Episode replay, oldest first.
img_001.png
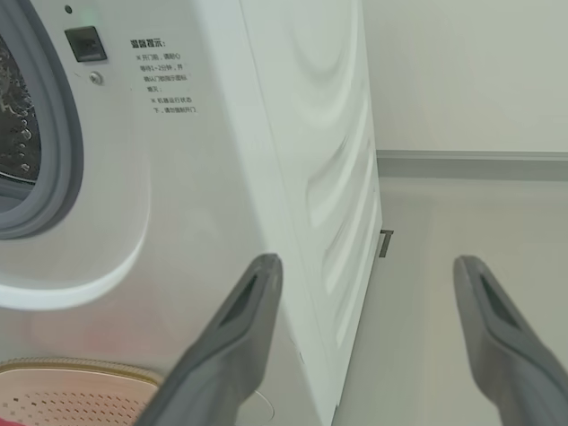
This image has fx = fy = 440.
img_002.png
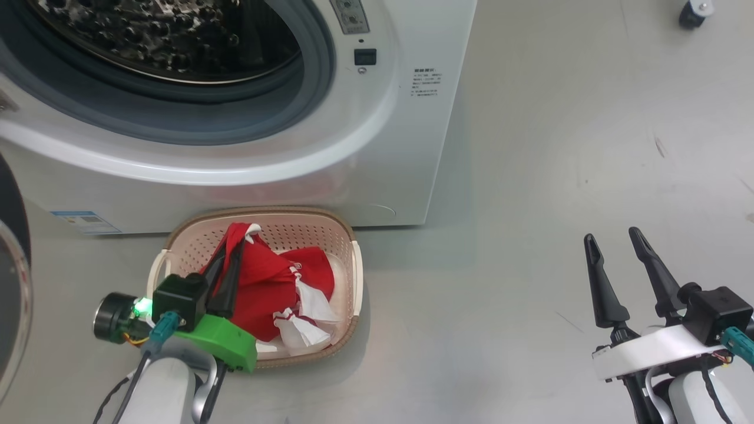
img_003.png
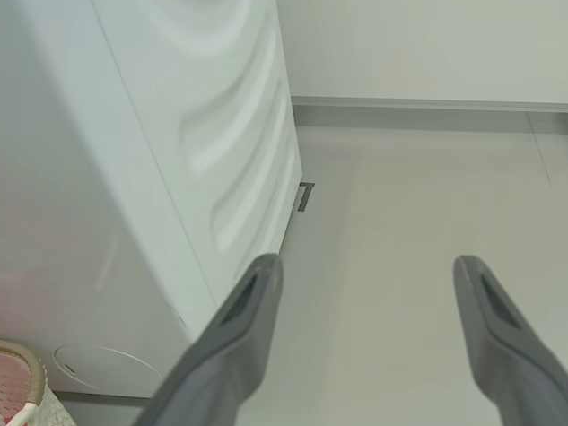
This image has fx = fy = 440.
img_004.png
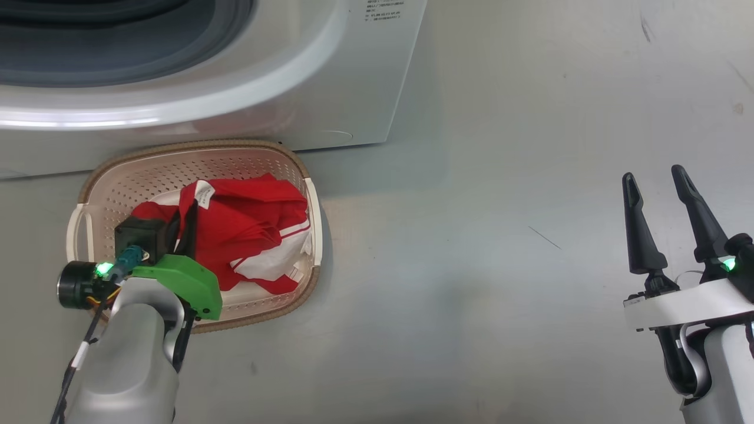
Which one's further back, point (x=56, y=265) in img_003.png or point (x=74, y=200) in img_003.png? Point (x=56, y=265) in img_003.png is farther.
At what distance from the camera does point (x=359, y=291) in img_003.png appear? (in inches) Point (x=359, y=291) in img_003.png sits about 23.7 in away.
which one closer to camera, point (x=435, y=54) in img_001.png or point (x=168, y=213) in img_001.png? That would be point (x=168, y=213) in img_001.png.
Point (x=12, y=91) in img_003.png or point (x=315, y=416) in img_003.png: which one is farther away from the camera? Farther: point (x=315, y=416) in img_003.png
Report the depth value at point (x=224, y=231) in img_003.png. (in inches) I'd say 18.1 in.
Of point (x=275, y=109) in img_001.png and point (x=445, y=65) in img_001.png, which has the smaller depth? Going with point (x=275, y=109) in img_001.png.
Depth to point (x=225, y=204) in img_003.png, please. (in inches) Around 18.3 in.
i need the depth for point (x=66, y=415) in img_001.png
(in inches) I'd say 21.4 in.
